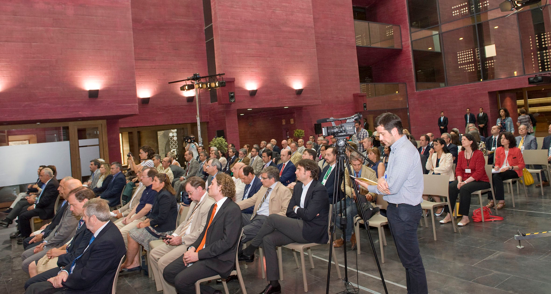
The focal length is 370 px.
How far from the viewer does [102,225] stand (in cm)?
284

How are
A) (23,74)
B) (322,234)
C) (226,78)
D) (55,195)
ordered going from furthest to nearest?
(226,78) > (23,74) > (55,195) > (322,234)

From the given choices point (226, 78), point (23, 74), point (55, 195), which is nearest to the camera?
point (55, 195)

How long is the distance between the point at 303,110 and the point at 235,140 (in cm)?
291

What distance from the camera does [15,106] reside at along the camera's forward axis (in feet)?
27.5

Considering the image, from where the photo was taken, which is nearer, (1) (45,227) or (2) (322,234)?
(2) (322,234)

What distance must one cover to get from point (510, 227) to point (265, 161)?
159 inches

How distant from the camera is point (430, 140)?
26.2 ft

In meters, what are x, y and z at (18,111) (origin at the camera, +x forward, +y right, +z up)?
(8.41, -5.86, 0.81)

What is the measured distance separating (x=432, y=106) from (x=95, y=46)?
12332 millimetres

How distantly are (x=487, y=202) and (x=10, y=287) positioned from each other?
6.67 m

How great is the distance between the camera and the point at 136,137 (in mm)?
12508

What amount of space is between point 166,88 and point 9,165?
526 cm

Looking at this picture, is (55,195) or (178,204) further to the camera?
(55,195)

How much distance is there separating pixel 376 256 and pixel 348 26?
1320 centimetres

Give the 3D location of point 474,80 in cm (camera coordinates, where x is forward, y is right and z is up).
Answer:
(1355, 731, 246)

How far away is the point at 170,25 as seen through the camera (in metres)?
12.8

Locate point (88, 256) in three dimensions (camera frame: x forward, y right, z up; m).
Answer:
(2.74, -1.39, -0.81)

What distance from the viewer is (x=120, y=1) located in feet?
31.6

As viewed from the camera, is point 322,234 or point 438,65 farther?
point 438,65

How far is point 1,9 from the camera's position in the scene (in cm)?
824

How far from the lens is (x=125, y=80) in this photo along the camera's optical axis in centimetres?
962

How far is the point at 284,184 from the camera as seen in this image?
6.09 m
